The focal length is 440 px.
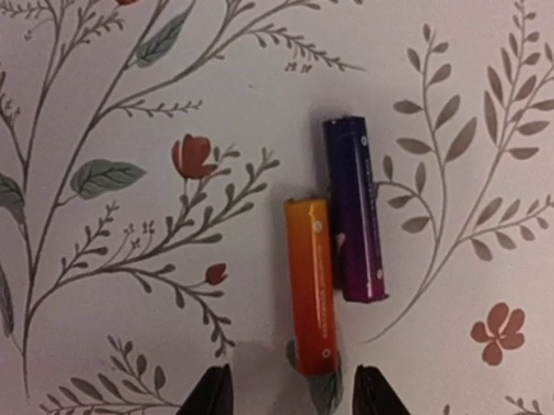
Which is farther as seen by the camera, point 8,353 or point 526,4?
point 8,353

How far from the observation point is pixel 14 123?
11.6 centimetres

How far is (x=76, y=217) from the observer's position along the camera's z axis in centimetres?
11.5

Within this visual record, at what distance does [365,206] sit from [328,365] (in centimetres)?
4.0

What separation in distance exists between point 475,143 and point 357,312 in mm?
52

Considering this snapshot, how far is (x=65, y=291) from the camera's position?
117 mm

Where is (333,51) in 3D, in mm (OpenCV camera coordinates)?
(14, -39, 104)

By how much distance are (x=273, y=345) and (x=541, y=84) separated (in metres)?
0.099

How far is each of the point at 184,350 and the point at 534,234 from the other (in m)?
0.098

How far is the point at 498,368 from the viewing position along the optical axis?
0.104 m

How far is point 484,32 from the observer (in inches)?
3.89

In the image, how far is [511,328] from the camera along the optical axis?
0.339ft

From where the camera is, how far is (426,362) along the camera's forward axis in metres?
0.106

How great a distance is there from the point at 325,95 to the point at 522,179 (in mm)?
56

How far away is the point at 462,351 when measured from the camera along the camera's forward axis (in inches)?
4.14

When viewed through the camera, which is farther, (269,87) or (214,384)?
(269,87)

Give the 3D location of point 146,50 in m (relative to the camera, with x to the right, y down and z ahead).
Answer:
(-0.036, -0.042, 0.109)

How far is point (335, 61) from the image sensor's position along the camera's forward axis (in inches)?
4.09

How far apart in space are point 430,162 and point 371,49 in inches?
1.27

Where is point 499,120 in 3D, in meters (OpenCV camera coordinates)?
(0.057, -0.021, 0.100)

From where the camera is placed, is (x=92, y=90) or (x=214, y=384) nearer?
(x=214, y=384)
